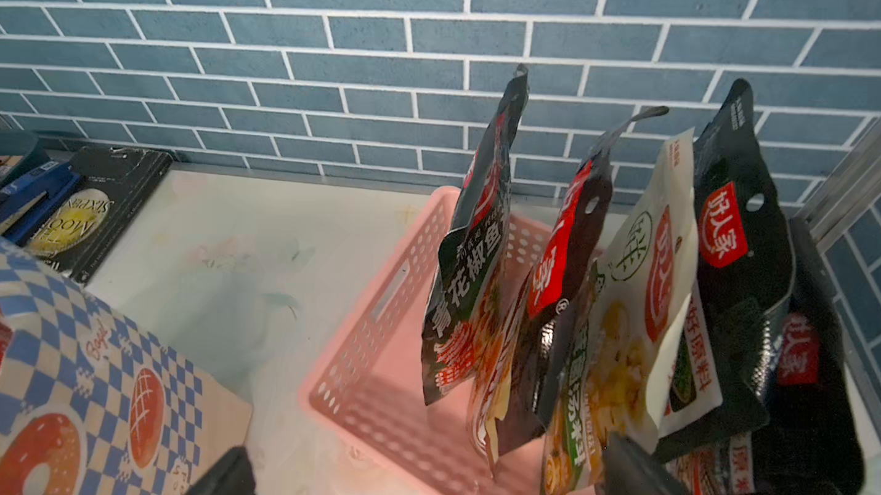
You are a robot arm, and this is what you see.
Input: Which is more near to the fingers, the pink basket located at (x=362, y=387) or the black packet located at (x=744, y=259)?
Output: black packet
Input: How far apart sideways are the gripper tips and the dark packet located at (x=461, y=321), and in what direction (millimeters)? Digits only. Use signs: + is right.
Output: 30
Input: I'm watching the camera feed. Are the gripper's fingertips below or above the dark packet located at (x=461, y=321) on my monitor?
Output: below
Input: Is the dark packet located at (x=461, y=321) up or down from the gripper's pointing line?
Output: down
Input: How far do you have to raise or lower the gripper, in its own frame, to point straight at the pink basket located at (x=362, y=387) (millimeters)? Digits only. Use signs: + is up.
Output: -231
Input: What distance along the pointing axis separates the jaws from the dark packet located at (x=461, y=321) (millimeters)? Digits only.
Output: 191
